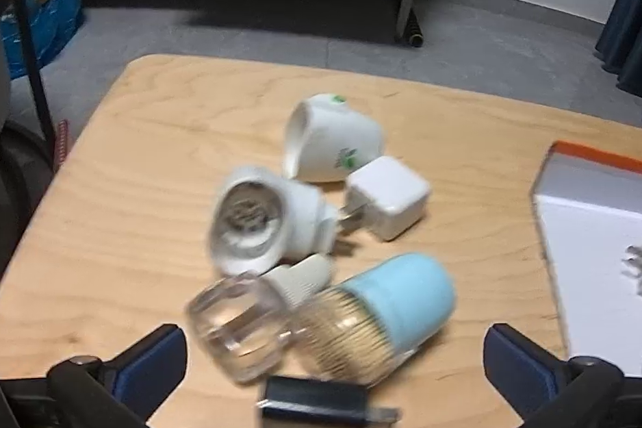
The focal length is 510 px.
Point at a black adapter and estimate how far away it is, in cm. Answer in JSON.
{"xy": [322, 413], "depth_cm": 19.4}
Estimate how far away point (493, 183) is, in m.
0.364
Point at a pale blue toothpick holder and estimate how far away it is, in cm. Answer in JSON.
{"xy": [387, 312], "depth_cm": 22.1}
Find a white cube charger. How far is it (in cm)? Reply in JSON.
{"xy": [389, 197], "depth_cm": 29.7}
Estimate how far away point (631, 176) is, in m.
0.335
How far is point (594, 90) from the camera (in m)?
1.368
